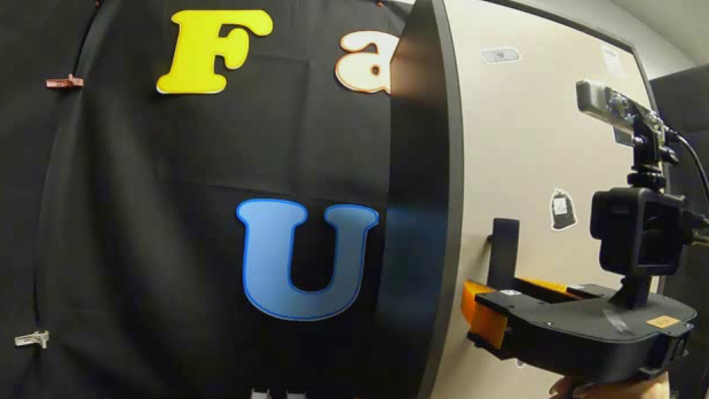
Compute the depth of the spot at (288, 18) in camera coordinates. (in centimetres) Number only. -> 91.4
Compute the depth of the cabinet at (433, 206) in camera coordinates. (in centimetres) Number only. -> 43.6
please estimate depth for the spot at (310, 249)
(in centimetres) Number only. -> 80.9
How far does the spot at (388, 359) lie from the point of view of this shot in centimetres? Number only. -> 52.8
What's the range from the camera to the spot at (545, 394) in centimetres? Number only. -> 37.3
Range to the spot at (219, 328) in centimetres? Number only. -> 74.8
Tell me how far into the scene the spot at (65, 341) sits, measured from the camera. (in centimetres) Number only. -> 61.3
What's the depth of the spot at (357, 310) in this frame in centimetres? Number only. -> 80.1
